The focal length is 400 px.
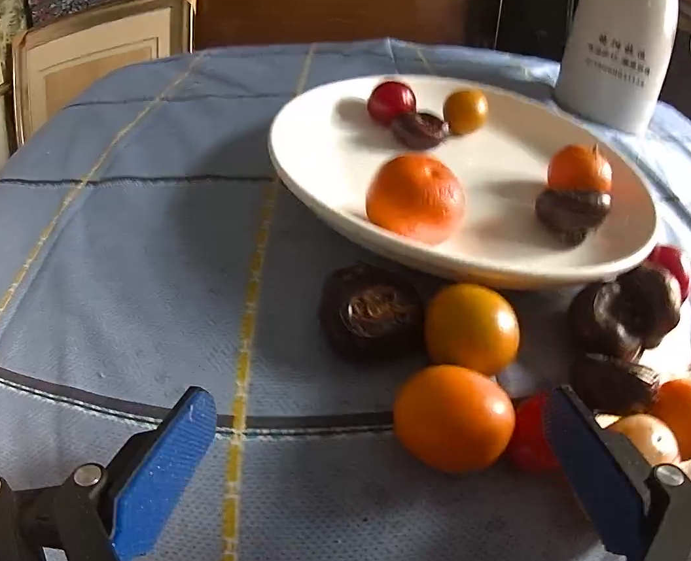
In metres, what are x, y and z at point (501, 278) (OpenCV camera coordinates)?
(0.061, -0.001, 0.149)

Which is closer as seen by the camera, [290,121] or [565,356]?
[565,356]

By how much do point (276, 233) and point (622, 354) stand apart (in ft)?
0.61

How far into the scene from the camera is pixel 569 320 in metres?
0.16

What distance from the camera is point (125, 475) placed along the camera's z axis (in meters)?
0.07

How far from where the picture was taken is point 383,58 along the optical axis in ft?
1.58

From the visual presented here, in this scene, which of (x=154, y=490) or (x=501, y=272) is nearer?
(x=154, y=490)

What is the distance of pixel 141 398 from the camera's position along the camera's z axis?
145mm

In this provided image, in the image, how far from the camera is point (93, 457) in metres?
0.12

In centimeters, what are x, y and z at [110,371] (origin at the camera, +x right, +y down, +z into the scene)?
(-10.4, 3.9, 15.3)

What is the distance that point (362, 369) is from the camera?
0.16 metres

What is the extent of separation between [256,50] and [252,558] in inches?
23.05

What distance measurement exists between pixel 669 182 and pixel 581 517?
1.185 ft

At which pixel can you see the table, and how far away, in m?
(77, 267), 0.194 m

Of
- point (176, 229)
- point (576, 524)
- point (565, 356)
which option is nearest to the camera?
point (576, 524)

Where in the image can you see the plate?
[318, 163]

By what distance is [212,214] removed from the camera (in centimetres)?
22.9

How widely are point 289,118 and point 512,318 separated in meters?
0.19

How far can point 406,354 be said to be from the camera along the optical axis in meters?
0.16
